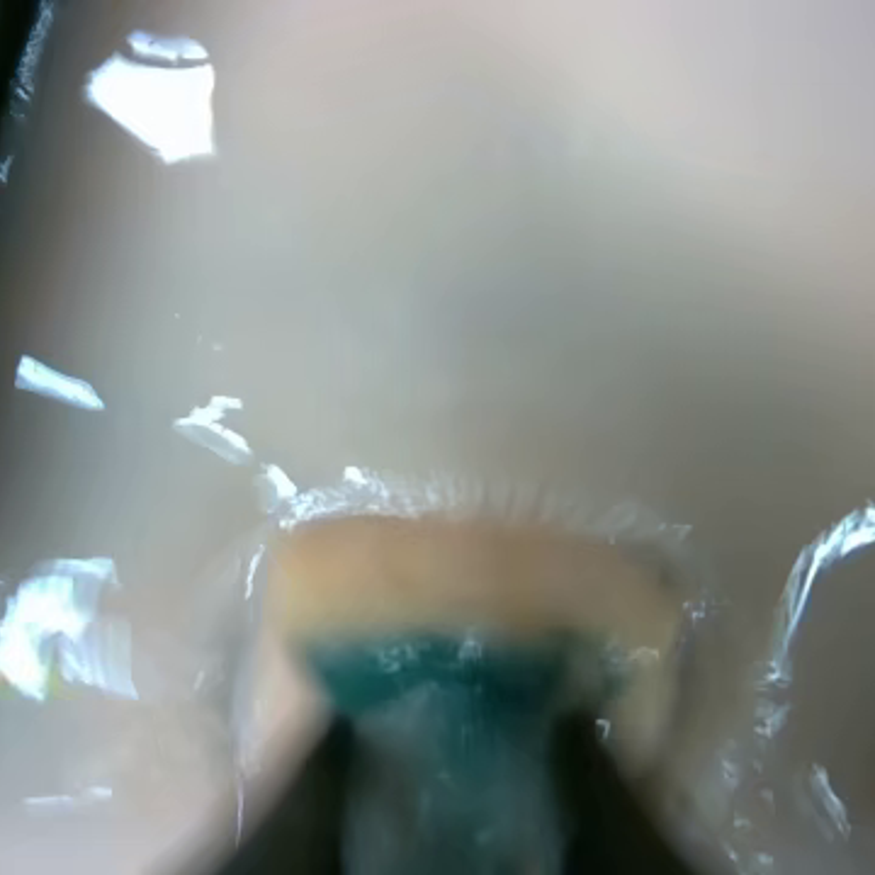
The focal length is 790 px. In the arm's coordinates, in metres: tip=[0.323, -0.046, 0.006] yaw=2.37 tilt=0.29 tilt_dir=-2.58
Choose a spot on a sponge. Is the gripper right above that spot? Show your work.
Sponge: at (460, 669)
Where the gripper would land: (456, 717)
Gap right in the image ~ 0.001 m
Gap up in the image ~ 0.005 m
Image right, in the arm's axes = (cos(yaw), sin(yaw)) = (cos(2.37), sin(2.37)) = (-0.717, 0.697)
Image up, in the arm's axes = (-sin(yaw), cos(yaw)) = (-0.697, -0.717)
Move = gap right * image right + gap up * image up = 0.001 * (-0.717, 0.697) + 0.005 * (-0.697, -0.717) = (-0.004, -0.003) m
Target = tip + move = (0.323, -0.046) + (-0.004, -0.003) = (0.319, -0.049) m
Length of the move = sqrt((-0.004)**2 + (-0.003)**2) = 0.005 m
Lined up (within 0.02 m)? 0.005 < 0.02, so yes
